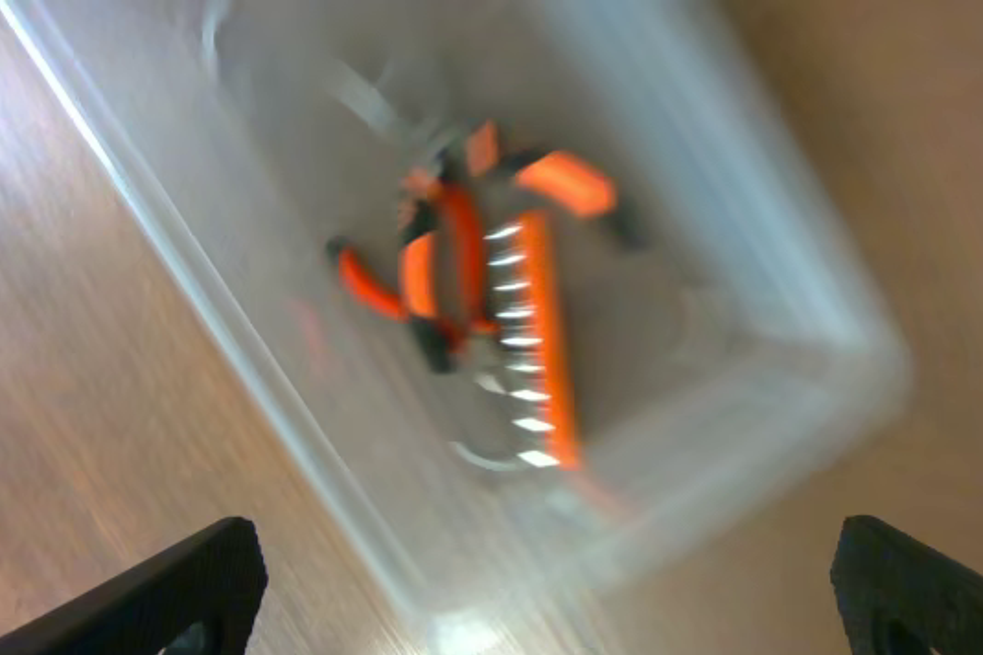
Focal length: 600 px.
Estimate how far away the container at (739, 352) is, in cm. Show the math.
Physical size ≈ 29.0 cm
Edge pixels: (225, 351), (723, 34)
Size in the image = √((723 − 225)² + (351 − 34)²) = 590 px
Distance from the camera = focal length × physical size / size in the image = 600 × 29.0 / 590 = 29.5 cm
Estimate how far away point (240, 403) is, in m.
0.303
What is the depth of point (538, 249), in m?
0.279
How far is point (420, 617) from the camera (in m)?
0.308
